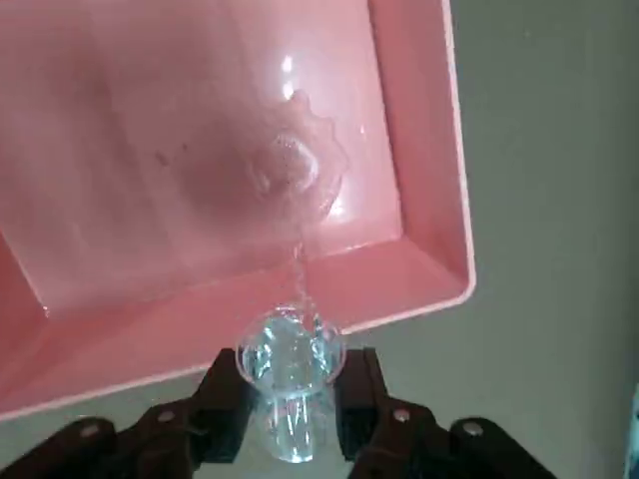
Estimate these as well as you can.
Judging from the image, how far is the surface at (229,239) from the surface at (57,76)?
15.9 cm.
the surface at (401,297) vs the surface at (229,239), which is further away
The surface at (229,239).
Can you tell how far the surface at (36,356) is from the camera?
27.4 cm.
Is it the surface at (57,76) or the surface at (591,332) that's farther from the camera?
The surface at (591,332).
